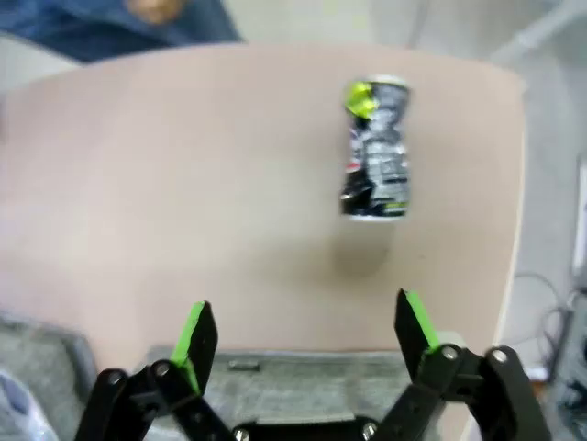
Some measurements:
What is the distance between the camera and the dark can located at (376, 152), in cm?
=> 24.2cm
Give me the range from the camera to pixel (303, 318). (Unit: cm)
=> 29.8cm
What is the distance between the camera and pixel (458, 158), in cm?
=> 26.1cm
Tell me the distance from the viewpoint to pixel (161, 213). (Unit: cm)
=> 29.8cm
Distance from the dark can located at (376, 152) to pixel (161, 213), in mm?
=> 197mm
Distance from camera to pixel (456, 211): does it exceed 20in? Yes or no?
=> no
